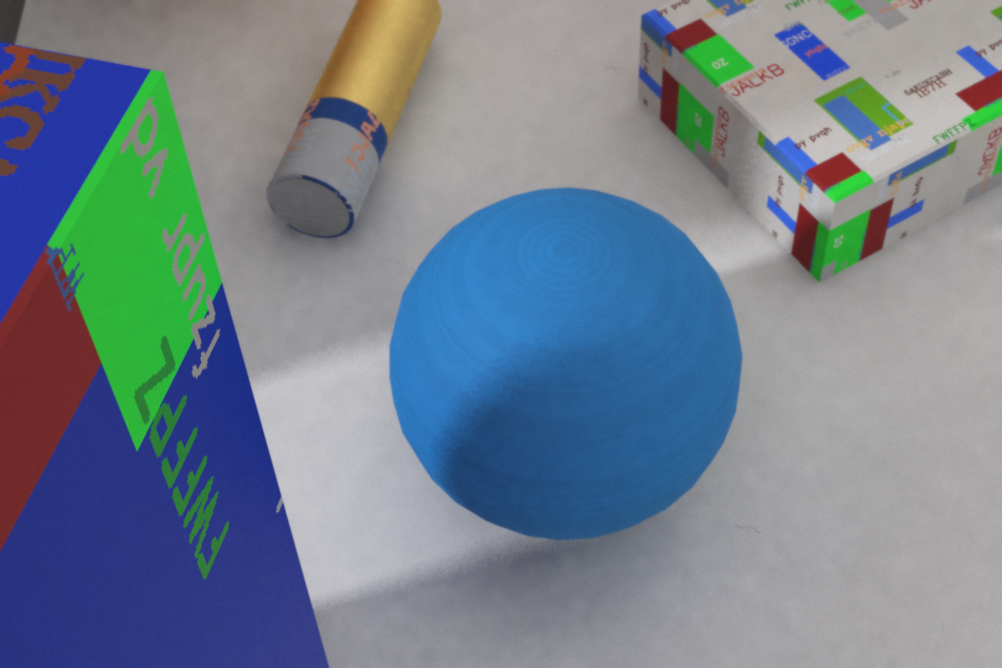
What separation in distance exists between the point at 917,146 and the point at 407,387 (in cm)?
12.9

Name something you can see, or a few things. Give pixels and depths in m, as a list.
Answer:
- ball (565, 364): 0.272 m

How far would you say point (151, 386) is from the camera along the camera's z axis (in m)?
0.169

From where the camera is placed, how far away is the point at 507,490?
28.3 cm

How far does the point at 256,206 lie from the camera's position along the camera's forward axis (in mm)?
378

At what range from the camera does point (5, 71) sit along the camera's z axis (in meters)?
0.156

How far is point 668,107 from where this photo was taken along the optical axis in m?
0.382

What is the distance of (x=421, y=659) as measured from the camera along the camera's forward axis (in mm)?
306

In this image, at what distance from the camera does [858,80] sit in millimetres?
356

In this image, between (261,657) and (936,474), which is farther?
(936,474)

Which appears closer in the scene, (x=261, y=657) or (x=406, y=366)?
(x=261, y=657)

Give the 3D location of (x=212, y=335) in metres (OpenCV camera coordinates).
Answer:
(-0.033, 0.000, 0.182)

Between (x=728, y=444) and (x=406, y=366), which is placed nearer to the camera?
(x=406, y=366)

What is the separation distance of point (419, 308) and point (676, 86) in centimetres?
11.4

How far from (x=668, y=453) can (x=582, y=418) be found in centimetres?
1.9

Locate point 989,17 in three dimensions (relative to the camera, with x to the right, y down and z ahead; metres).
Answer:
(0.112, -0.072, 0.367)

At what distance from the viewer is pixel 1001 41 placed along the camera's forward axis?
0.362 metres

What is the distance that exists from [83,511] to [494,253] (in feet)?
0.439
